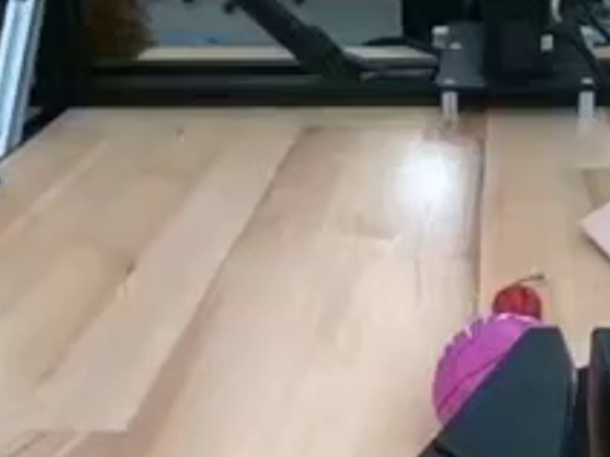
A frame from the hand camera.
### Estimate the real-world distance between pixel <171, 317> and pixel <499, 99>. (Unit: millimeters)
That's roughly 370 mm.

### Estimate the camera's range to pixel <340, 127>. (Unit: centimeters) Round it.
Looks like 71 cm.

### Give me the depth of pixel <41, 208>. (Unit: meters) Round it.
Estimated at 0.62 m.

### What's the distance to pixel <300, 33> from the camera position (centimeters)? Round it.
77 cm from the camera.

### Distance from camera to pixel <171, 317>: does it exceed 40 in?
no

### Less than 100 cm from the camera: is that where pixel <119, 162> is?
yes

